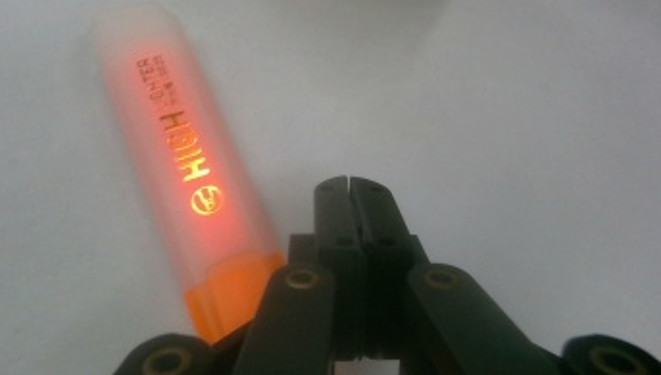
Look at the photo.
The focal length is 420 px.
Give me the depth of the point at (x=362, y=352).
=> 2.9 in
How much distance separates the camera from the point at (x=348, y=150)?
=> 5.1 in
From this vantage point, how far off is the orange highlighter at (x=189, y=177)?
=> 3.9 in
